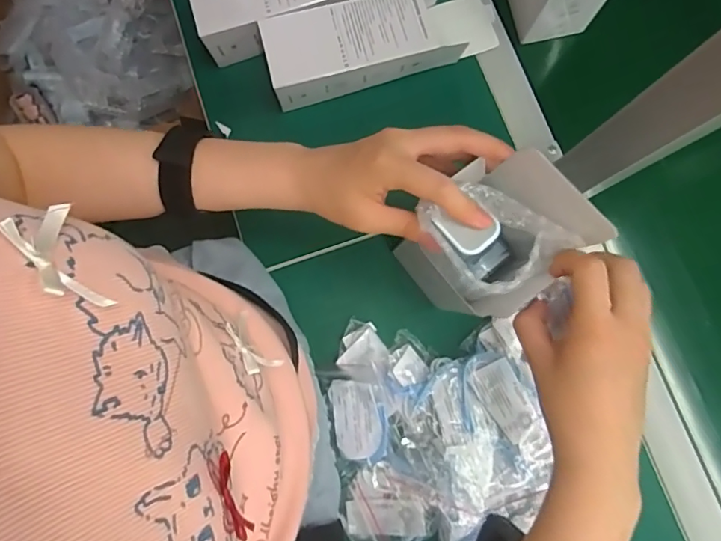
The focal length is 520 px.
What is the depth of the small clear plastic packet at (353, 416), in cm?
46.8
